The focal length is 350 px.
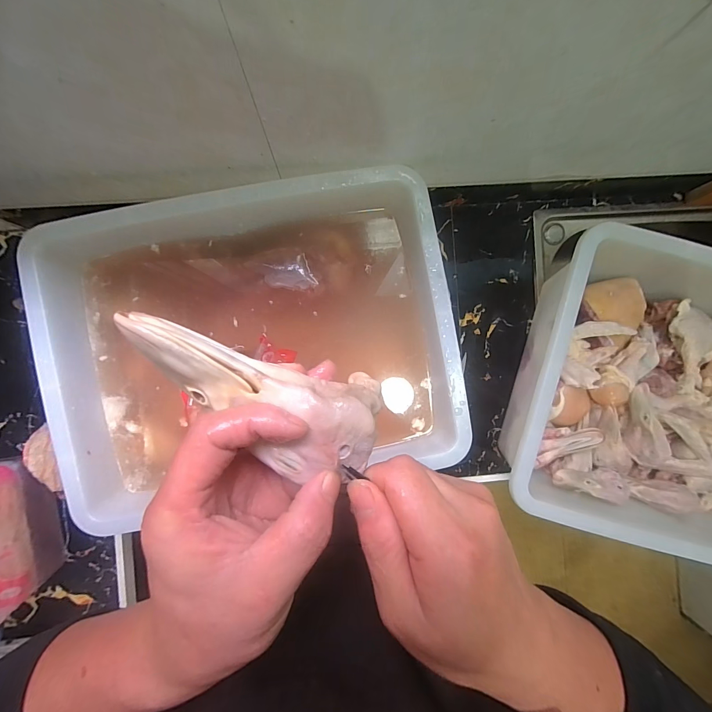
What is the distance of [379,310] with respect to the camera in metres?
0.50

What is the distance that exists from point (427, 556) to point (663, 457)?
54.9 cm

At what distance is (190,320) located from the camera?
0.48m

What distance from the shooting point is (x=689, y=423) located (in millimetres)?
505

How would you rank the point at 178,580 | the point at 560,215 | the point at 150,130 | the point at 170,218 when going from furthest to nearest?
the point at 560,215, the point at 170,218, the point at 150,130, the point at 178,580

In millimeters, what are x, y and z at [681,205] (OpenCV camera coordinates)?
(547, -252, 585)

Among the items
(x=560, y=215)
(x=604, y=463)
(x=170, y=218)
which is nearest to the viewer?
(x=170, y=218)

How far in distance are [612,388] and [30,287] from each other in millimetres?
763

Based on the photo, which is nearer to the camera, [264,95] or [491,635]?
[491,635]

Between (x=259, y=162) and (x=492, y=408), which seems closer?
(x=259, y=162)

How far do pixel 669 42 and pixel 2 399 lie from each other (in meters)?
0.89

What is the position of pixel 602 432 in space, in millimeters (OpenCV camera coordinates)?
(354, 110, 499)

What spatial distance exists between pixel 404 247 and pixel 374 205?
68mm

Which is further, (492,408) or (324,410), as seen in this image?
(492,408)

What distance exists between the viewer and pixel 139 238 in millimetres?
454

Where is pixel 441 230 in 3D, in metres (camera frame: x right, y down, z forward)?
(0.140, -0.205, 0.567)

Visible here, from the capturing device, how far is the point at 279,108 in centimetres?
31.4

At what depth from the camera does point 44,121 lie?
29.7 centimetres

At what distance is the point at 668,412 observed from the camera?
1.708 feet

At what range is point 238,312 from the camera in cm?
48.3

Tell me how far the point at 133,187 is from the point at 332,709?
1.747 ft

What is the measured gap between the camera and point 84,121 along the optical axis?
30.2 cm

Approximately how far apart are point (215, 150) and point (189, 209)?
0.09 meters
